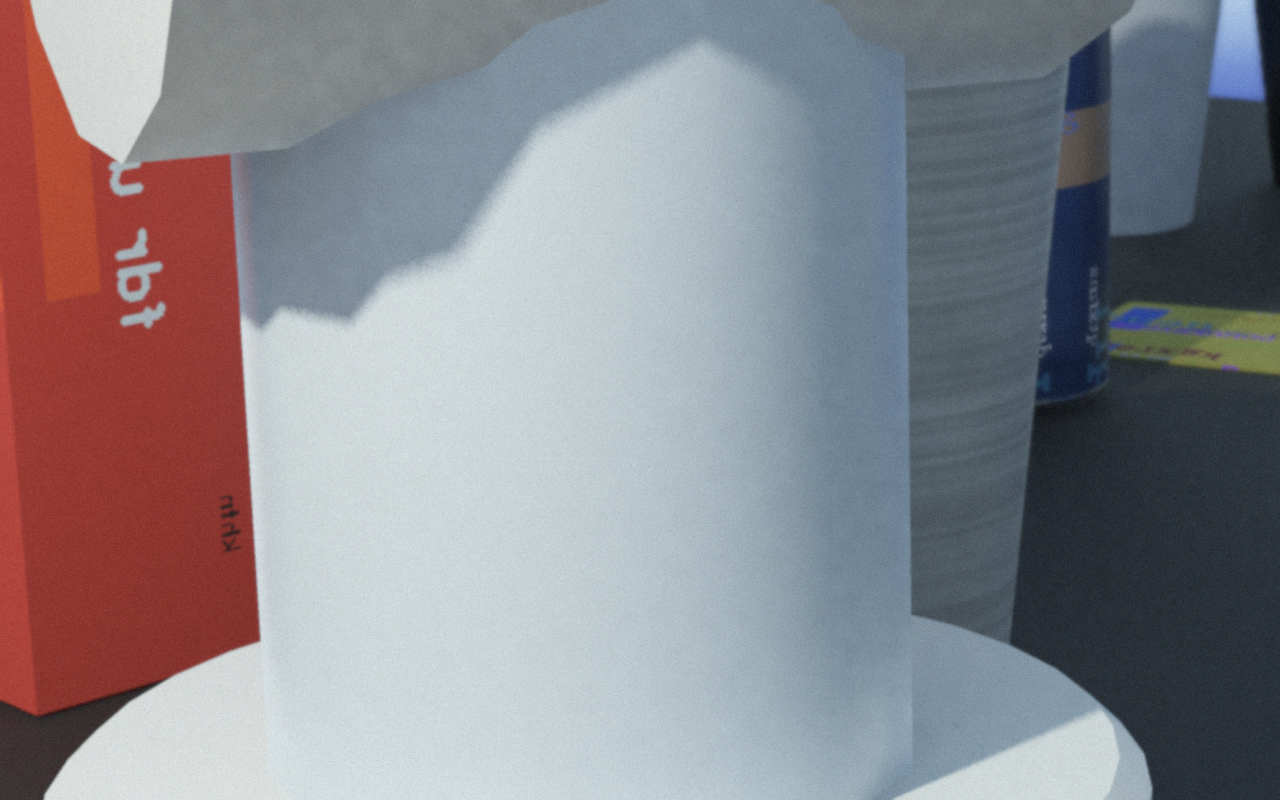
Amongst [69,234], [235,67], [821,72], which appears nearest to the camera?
[235,67]

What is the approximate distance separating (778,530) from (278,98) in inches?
2.99

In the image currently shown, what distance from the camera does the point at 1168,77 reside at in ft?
2.865

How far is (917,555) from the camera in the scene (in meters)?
0.522

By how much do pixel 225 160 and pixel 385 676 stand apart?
183mm

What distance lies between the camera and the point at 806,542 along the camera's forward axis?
375mm

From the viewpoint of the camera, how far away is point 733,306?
0.363 meters

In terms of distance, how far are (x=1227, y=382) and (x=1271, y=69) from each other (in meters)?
0.230

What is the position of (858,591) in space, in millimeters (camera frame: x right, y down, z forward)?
(26, 23, 383)

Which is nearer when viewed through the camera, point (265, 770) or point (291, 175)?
point (291, 175)

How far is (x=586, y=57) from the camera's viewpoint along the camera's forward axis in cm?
35.2

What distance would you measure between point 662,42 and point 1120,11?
0.198 feet

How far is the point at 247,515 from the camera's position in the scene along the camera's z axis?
555 mm

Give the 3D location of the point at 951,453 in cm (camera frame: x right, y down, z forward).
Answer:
(5.0, 0.9, 51.8)

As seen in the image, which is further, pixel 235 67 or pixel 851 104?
pixel 851 104

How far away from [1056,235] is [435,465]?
34.4cm

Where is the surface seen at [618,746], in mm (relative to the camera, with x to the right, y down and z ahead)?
(-2, 40, 371)

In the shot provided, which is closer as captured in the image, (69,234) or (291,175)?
(291,175)

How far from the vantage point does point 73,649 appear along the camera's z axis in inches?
21.09

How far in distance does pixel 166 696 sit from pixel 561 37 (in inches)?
5.09

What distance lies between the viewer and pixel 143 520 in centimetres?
54.1

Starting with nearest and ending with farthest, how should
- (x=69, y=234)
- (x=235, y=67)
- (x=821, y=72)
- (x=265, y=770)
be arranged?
(x=235, y=67) → (x=821, y=72) → (x=265, y=770) → (x=69, y=234)

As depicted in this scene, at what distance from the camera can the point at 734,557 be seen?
0.369m
